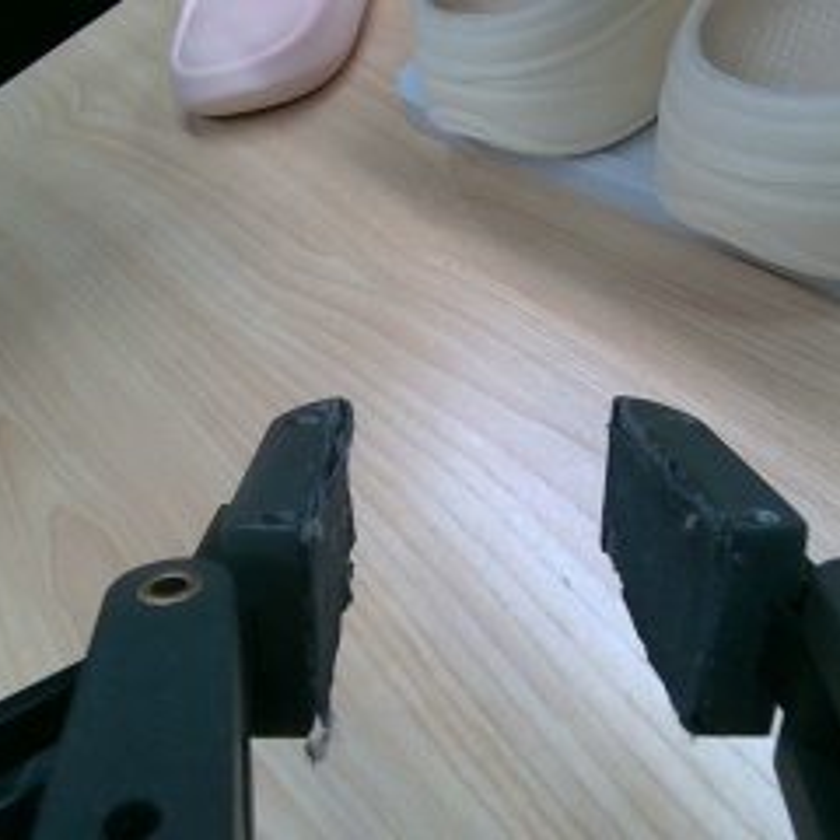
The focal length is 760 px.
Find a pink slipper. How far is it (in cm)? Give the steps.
Pixel: (257, 47)
Edges: (173, 57), (344, 57)
Span in pixels = 344 - 173 = 171 px
True span ≈ 7.7 cm
Distance = focal length * true span / span in pixels = 760 * 7.7 / 171 = 34.2 cm
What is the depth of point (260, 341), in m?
0.27
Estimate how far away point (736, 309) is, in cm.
21.5
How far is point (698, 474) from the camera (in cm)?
7.8
